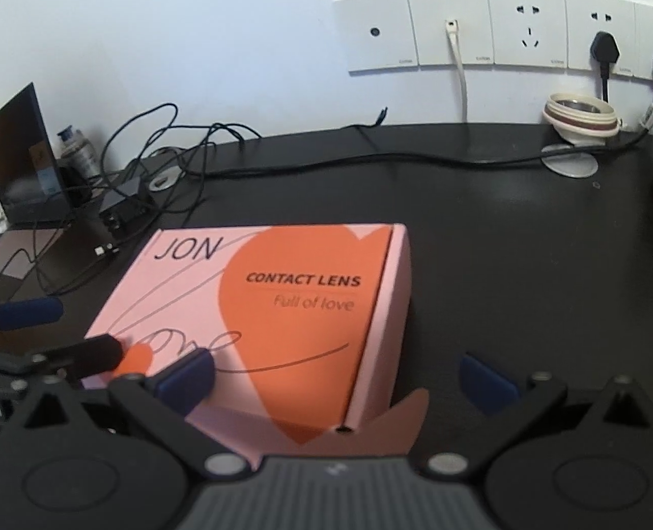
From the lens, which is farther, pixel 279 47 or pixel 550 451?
pixel 279 47

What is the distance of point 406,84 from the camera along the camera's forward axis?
393mm

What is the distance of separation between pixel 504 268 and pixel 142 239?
1.156ft

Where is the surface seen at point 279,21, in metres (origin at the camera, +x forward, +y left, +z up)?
(0.383, 0.058, 0.293)

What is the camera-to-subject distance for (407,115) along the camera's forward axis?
0.420 metres

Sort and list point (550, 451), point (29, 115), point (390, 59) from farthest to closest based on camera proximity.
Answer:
point (29, 115), point (390, 59), point (550, 451)

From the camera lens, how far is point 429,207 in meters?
0.294

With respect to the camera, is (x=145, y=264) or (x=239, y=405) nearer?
(x=239, y=405)

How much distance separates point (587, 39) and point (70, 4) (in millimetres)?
747

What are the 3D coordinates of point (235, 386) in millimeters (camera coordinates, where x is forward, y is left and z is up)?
(146, 37, -50)

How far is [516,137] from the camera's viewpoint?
34.4 cm

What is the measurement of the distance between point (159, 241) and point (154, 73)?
0.391m

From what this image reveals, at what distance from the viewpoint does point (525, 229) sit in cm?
25.0

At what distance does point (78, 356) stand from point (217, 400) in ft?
0.242

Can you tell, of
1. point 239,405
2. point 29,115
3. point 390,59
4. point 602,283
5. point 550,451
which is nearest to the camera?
point 550,451

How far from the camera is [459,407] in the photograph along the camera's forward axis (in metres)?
0.173

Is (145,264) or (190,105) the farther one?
(190,105)

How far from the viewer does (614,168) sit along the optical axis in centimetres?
27.3

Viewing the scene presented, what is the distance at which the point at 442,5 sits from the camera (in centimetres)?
31.3

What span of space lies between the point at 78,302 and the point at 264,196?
224 mm

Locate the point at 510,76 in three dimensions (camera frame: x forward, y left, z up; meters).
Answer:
(0.342, -0.202, 0.209)

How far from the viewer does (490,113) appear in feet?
1.251

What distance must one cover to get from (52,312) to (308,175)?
0.888ft
